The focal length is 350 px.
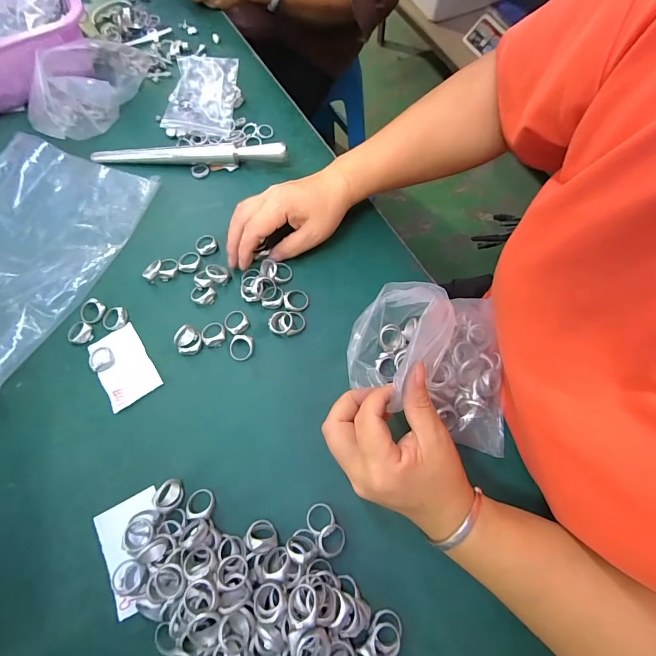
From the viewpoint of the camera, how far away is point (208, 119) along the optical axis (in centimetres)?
44.5

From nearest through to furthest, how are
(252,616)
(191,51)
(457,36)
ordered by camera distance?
1. (252,616)
2. (191,51)
3. (457,36)

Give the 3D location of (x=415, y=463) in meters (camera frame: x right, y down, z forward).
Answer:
(0.056, 0.087, 0.228)

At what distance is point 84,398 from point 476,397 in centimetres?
36.1

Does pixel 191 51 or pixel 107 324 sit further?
pixel 191 51

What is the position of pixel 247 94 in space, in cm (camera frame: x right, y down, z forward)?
(-10.5, -30.7, 46.4)

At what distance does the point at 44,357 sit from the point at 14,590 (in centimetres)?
19.3

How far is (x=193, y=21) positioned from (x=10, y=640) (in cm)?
74.1

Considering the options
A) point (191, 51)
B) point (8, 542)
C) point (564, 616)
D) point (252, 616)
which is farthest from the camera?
point (191, 51)

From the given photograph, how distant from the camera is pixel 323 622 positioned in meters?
0.243

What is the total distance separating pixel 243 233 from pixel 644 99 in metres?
0.292

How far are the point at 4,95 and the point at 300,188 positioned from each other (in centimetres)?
44.2

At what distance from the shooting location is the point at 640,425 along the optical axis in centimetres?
19.7

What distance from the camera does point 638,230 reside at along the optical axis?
174mm

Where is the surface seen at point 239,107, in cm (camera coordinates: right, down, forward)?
(-11.4, -28.5, 45.8)

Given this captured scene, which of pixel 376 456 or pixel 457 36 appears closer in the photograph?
pixel 376 456

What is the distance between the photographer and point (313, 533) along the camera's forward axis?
0.284 m

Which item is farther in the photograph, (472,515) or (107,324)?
(107,324)

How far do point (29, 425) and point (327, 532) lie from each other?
29.2 centimetres

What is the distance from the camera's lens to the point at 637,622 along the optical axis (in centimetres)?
20.8

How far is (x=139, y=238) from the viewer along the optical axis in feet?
1.299

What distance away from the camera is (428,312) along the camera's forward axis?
0.249 meters

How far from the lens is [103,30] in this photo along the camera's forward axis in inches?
21.10
